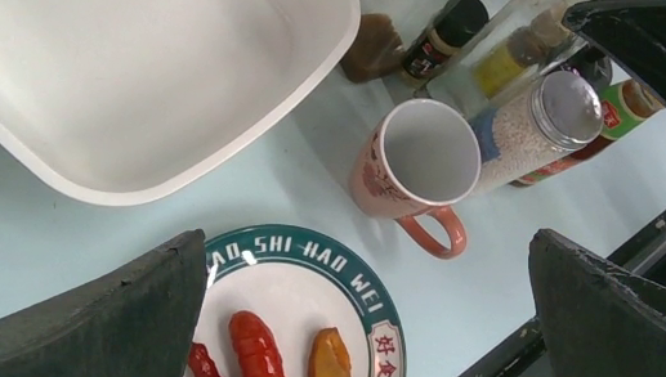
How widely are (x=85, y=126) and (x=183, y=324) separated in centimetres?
33.5

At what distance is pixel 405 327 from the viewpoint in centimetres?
46.1

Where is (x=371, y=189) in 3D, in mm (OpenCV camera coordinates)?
(30, 1, 418)

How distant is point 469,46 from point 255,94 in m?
0.184

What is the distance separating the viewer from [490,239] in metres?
0.512

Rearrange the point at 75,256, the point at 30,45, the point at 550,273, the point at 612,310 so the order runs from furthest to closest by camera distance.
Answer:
the point at 30,45 > the point at 75,256 > the point at 550,273 > the point at 612,310

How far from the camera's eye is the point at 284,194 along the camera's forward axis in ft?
1.510

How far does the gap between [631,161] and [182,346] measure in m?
0.598

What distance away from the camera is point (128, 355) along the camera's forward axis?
0.105m

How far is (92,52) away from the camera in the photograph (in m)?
0.441

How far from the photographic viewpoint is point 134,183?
0.420m

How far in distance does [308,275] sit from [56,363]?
35.9cm

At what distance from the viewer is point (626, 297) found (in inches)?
3.61

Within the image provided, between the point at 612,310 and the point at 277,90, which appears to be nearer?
the point at 612,310

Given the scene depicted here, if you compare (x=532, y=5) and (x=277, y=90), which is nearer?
(x=532, y=5)

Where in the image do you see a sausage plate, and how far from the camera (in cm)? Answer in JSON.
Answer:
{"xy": [302, 245], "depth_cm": 43.5}

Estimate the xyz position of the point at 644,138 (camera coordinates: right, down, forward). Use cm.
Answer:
(36.2, -5.8, 61.4)

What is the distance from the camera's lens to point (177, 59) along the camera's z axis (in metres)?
0.462
